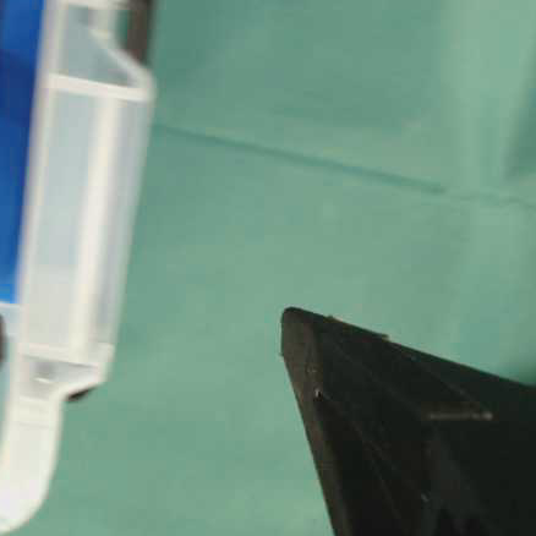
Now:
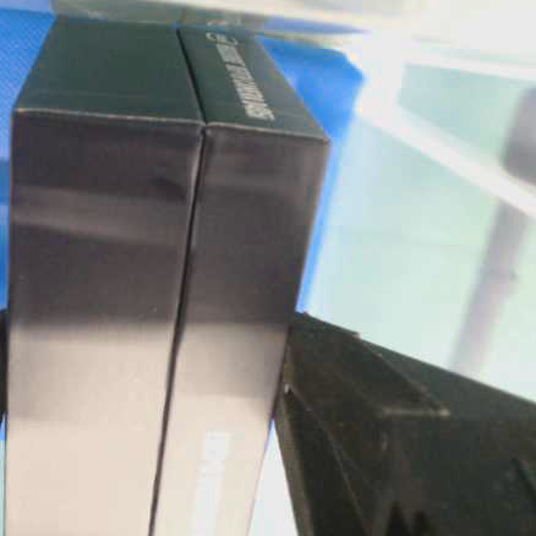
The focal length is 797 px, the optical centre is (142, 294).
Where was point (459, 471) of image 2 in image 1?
on the gripper
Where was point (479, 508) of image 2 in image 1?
on the gripper
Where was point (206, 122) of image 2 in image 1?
out of view
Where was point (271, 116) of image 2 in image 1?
out of view
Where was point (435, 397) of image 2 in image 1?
on the gripper
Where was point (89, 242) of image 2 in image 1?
out of view
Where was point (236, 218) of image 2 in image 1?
out of view
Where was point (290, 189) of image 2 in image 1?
out of view
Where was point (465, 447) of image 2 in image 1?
on the gripper
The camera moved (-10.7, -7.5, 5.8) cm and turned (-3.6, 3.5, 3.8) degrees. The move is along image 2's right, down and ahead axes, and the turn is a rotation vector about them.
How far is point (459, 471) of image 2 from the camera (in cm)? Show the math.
Match in image 1: it moves with the camera, so can't triangulate
Depth ≈ 8.1 cm
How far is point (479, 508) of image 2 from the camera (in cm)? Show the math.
Match in image 1: it moves with the camera, so can't triangulate
Depth ≈ 7.8 cm
